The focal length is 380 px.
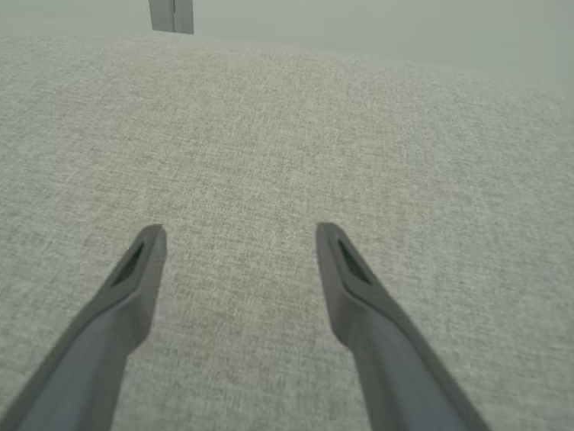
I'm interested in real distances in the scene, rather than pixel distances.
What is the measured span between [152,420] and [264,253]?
61 mm

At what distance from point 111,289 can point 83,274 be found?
0.150ft

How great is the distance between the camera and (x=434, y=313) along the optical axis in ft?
0.41

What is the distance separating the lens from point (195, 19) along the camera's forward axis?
585 mm

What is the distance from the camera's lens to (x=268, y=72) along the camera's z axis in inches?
9.32

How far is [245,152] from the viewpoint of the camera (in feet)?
0.55

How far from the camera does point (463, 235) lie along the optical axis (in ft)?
0.50

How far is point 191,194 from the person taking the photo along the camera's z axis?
0.475ft

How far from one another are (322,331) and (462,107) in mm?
175

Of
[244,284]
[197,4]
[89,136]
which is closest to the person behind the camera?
[244,284]

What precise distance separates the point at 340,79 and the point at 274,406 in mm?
201

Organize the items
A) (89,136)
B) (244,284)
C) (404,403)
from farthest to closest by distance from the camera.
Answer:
(89,136) > (244,284) > (404,403)

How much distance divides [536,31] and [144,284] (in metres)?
0.69

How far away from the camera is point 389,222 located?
151 mm

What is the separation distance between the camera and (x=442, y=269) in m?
0.14

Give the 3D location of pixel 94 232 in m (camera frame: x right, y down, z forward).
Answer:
(-0.069, 0.006, 0.126)

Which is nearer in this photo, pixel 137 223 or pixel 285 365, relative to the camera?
pixel 285 365

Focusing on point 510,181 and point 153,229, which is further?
point 510,181

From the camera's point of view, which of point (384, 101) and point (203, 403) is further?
point (384, 101)

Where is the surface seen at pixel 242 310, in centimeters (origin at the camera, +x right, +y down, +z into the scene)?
(-1.4, 2.9, 11.5)

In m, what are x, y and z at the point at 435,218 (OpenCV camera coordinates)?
(0.057, 0.001, 0.157)

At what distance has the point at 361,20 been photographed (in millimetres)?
576

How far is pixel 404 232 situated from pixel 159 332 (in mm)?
95
